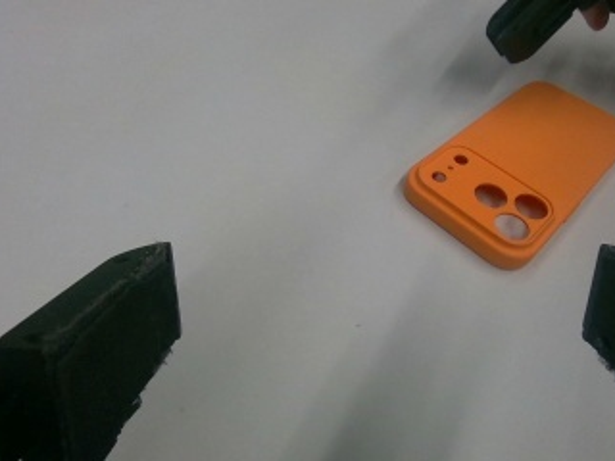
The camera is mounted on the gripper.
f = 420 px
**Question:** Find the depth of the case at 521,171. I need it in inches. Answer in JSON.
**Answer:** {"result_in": 8.5}

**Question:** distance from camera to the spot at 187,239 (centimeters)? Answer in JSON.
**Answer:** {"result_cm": 20.1}

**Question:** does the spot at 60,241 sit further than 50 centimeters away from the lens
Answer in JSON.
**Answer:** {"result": false}

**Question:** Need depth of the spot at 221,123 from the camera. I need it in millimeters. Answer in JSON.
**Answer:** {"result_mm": 252}

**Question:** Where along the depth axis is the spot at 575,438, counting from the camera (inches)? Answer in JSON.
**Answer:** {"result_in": 5.8}

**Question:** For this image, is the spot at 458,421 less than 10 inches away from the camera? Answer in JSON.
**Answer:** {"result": true}

